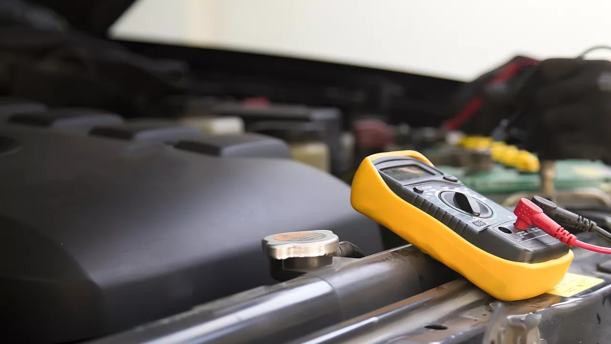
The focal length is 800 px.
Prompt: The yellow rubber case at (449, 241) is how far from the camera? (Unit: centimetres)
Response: 43.2 centimetres

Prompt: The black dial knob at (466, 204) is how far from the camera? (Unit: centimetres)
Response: 45.9 centimetres

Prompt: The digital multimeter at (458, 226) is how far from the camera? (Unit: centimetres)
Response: 43.2 centimetres

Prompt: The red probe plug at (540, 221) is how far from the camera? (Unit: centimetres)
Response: 44.2 centimetres

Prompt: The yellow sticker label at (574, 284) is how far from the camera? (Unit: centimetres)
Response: 45.7 centimetres

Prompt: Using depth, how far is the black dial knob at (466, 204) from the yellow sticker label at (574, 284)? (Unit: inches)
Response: 3.0 inches

